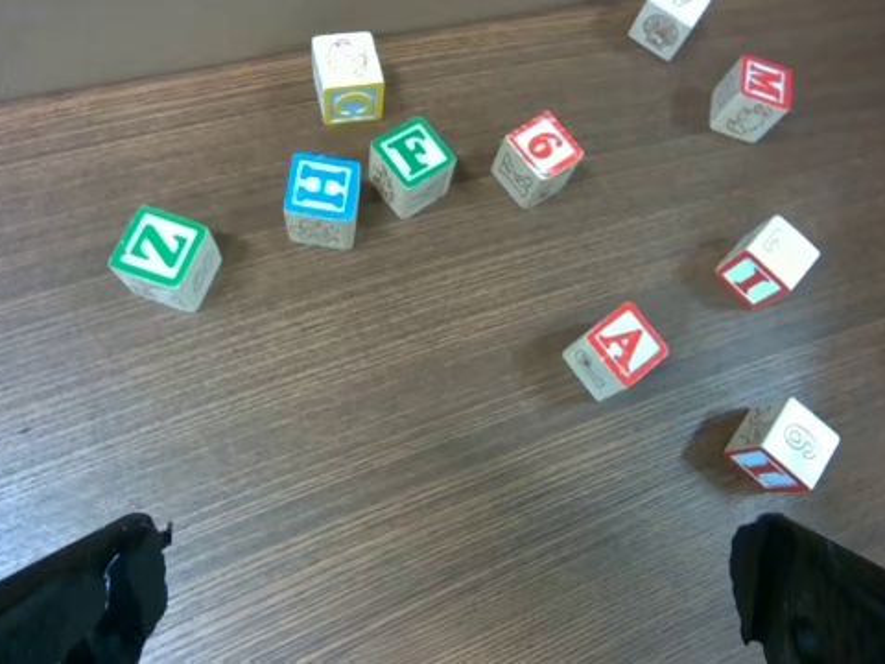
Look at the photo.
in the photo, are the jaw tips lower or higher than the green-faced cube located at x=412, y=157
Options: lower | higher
lower
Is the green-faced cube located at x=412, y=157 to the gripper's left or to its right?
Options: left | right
left
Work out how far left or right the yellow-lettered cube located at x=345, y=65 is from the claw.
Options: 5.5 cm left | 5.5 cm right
5.5 cm left
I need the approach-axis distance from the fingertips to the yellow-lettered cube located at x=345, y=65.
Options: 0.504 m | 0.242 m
0.242 m
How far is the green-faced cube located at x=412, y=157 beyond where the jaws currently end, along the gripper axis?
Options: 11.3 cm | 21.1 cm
21.1 cm
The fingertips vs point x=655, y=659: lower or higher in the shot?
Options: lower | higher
higher
